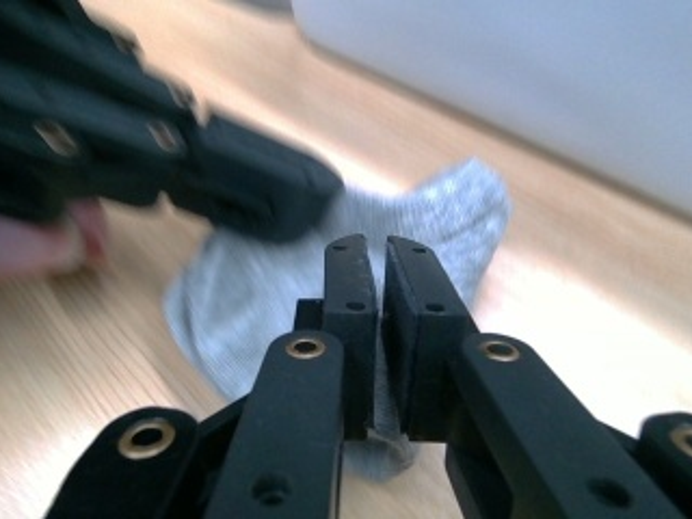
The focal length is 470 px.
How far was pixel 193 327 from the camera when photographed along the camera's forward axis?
0.10 meters

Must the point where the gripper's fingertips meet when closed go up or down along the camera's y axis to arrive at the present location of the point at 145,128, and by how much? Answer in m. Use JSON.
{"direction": "up", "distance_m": 0.036}

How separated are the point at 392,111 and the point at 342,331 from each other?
146 mm

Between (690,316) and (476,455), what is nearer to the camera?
(476,455)

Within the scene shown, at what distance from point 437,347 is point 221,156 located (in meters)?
0.07

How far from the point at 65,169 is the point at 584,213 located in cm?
15.5

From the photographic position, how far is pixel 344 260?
88 millimetres

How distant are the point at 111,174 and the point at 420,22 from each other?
0.428 ft

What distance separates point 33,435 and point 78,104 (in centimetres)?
9.0

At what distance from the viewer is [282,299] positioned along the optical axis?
106 mm

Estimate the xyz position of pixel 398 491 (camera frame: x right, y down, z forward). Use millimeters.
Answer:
(12, 53, 107)

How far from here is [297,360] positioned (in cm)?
6.5

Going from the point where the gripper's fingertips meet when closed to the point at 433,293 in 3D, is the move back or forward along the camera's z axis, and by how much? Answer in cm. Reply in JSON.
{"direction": "back", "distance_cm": 3.6}

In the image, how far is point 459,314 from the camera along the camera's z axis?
7.2 cm

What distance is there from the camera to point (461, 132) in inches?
7.44

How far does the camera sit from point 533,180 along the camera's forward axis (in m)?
0.17

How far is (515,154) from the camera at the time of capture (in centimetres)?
18.1

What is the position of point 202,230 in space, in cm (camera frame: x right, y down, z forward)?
(-5.1, -1.0, 16.5)

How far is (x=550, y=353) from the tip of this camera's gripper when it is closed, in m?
0.06

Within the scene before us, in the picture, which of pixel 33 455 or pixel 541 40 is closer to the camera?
pixel 33 455

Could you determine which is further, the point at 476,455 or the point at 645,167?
the point at 645,167

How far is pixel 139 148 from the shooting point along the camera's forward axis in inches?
3.88

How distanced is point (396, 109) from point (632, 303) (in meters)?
0.12

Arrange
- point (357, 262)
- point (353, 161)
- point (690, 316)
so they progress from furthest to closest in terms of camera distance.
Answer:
point (353, 161)
point (690, 316)
point (357, 262)

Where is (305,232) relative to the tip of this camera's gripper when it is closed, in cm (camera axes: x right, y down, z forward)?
(-1.6, -1.3, 0.4)

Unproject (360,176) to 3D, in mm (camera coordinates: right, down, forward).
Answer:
(5, -31, 178)

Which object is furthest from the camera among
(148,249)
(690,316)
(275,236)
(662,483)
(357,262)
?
(148,249)
